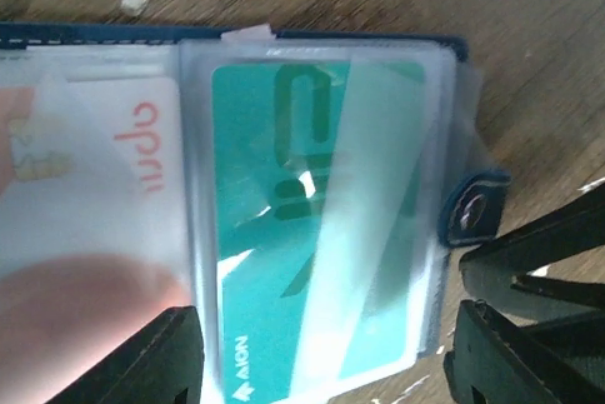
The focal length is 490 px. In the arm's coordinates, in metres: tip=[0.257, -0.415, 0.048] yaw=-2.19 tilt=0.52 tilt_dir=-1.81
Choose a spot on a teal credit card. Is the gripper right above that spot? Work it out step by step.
Teal credit card: pixel (278, 113)
Where the gripper would land: (280, 280)
Error right in the image ~ 0.001 m
Error up in the image ~ 0.040 m
Image right, in the arm's axes = (cos(yaw), sin(yaw)) = (cos(-2.19), sin(-2.19)) = (-0.580, -0.814)
Image up, in the arm's axes = (-sin(yaw), cos(yaw)) = (0.814, -0.580)
Move = error right * image right + error up * image up = 0.001 * (-0.580, -0.814) + 0.040 * (0.814, -0.580) = (0.032, -0.024) m
Goal = tip + move = (0.257, -0.415) + (0.032, -0.024) = (0.289, -0.439) m
Distance to move = sqrt(0.032**2 + (-0.024)**2) = 0.040 m
Lined up (within 0.02 m)? 0.040 >= 0.02, so no
